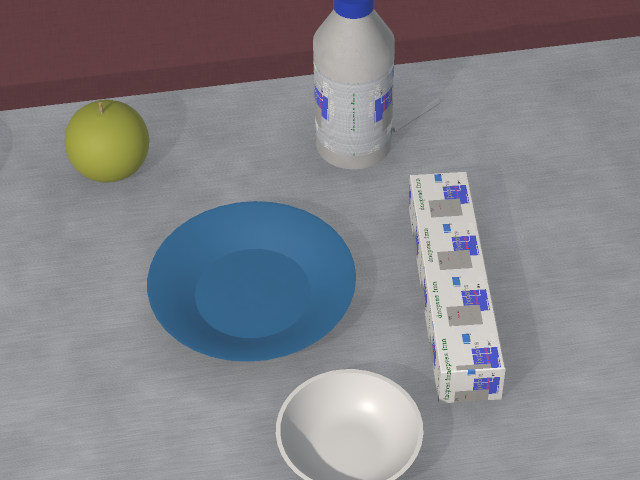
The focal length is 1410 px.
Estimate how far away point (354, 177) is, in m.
1.096
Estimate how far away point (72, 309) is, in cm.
101.4
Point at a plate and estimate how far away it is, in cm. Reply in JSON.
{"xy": [251, 281], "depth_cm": 102.3}
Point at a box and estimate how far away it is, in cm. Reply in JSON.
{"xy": [455, 289], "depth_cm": 97.3}
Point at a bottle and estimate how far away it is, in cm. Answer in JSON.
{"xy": [353, 85], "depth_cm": 103.6}
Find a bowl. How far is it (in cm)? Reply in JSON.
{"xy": [349, 427], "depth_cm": 93.7}
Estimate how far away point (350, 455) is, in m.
0.922
